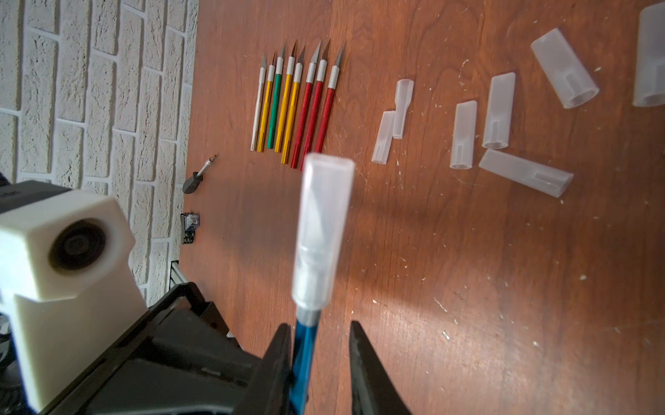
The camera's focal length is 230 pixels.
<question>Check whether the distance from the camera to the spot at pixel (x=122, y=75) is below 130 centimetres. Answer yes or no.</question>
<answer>Yes.</answer>
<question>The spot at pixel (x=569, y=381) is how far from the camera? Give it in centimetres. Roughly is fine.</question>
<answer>Roughly 12 centimetres from the viewpoint.</answer>
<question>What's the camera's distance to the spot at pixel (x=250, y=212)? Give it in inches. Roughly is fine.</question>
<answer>14 inches or so.</answer>
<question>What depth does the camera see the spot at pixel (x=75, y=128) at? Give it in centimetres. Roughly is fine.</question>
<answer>Its depth is about 51 centimetres.</answer>
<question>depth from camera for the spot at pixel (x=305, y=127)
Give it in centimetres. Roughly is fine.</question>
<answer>About 27 centimetres.</answer>
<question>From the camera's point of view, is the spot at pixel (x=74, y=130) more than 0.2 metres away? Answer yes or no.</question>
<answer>Yes.</answer>
